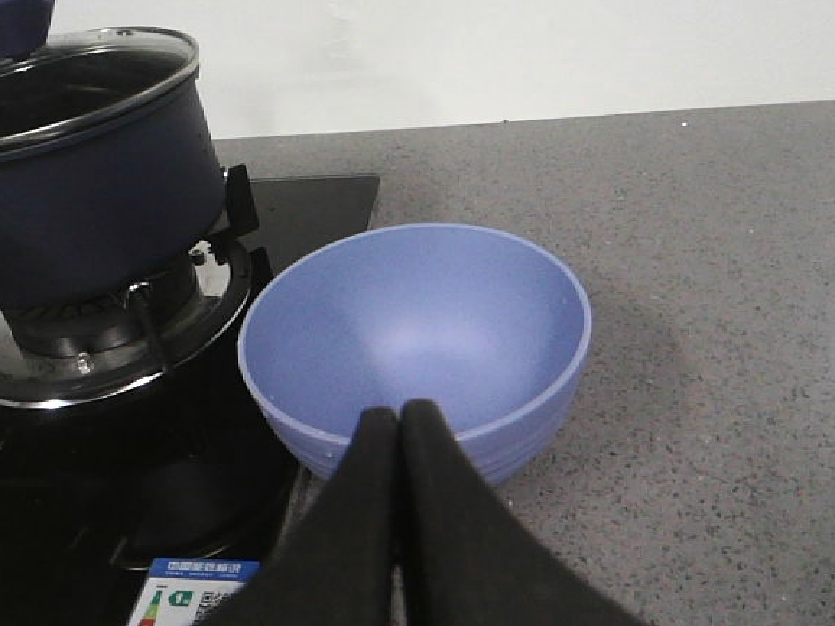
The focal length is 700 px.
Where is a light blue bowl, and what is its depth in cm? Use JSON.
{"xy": [458, 315], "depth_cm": 38.9}
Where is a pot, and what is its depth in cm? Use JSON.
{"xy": [80, 177], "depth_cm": 31.9}
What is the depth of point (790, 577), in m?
0.266
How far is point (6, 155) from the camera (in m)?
0.299
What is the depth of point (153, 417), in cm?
36.6
